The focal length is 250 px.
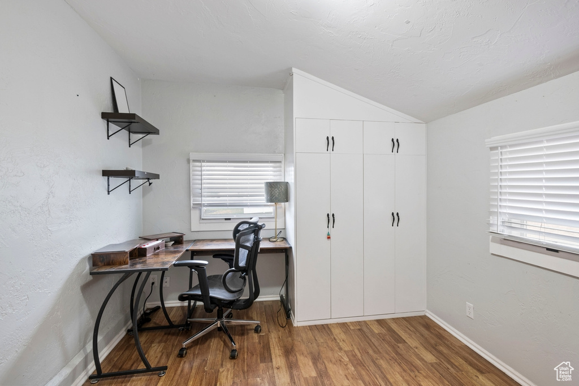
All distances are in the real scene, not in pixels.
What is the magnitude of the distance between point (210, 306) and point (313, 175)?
1.56 meters

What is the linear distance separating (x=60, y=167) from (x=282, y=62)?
199 centimetres

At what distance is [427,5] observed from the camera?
147cm

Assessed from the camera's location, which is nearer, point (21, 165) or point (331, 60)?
point (21, 165)

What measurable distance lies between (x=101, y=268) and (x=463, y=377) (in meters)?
2.85

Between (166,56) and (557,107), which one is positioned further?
(166,56)

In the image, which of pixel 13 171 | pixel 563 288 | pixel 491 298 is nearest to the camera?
pixel 13 171

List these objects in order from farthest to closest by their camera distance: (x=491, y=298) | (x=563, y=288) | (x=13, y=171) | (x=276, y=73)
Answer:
(x=276, y=73) → (x=491, y=298) → (x=563, y=288) → (x=13, y=171)

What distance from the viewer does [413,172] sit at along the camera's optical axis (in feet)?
9.35

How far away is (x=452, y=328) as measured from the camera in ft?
8.23

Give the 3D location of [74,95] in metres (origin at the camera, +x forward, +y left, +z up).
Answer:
(1.83, 1.54, 0.70)

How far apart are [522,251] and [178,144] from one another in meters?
3.43

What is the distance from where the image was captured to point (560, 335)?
165 cm

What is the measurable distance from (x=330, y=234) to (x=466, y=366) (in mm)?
1514

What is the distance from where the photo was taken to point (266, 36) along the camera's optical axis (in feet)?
6.70

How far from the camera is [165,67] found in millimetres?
2660

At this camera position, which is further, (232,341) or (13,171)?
(232,341)

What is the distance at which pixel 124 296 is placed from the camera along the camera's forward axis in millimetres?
2619

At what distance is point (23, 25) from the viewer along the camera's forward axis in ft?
4.68

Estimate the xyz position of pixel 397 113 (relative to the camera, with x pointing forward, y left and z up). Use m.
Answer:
(2.80, -1.19, 0.88)

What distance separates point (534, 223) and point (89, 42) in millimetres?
3608

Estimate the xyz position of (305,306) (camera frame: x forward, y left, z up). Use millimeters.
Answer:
(2650, -168, -1184)

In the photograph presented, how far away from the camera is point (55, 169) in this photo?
166 centimetres
